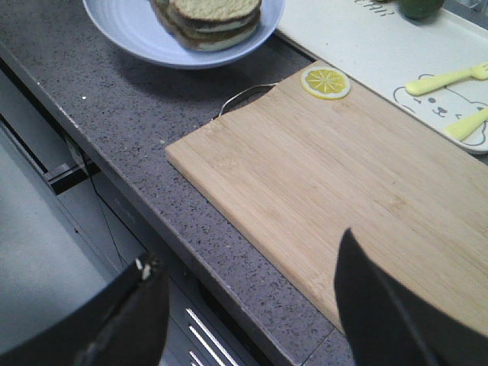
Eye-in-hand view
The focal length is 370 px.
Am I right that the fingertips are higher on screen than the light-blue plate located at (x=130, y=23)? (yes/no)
no
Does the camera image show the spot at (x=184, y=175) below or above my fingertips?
above
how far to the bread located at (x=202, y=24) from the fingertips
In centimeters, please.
36.1
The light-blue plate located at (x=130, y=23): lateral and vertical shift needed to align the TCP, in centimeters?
14.6 left; 8.2 up
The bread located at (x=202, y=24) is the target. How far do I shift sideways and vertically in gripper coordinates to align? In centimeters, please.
4.9 left; 7.9 up
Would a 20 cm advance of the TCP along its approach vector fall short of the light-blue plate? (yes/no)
yes
